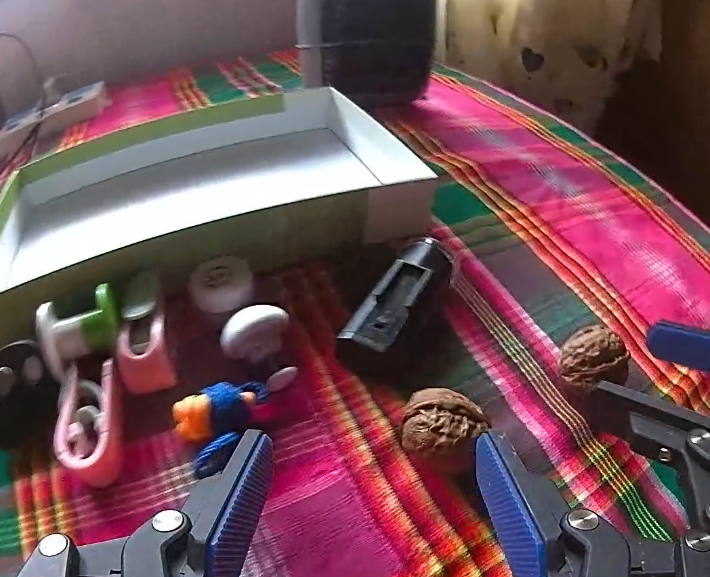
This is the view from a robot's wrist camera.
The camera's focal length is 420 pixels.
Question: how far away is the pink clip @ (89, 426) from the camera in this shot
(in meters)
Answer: around 0.119 meters

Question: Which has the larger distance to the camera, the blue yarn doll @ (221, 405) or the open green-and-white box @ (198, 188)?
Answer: the open green-and-white box

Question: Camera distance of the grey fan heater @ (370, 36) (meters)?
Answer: around 0.299 meters

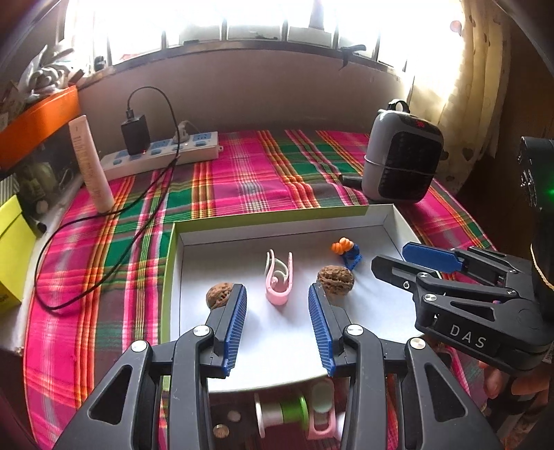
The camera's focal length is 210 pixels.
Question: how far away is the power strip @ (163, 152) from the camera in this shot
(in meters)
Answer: around 0.308 meters

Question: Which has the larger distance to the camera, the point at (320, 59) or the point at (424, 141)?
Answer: the point at (320, 59)

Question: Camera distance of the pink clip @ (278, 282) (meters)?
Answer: around 0.176 meters

